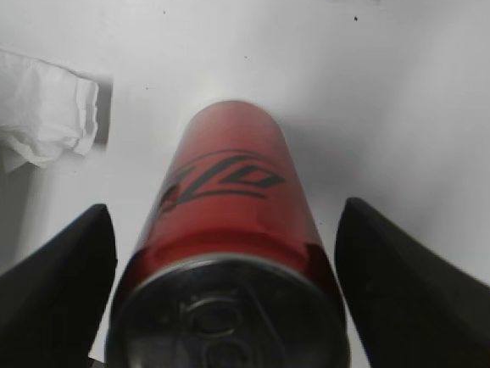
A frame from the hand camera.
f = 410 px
The distance from the fingertips to the can is 4cm.
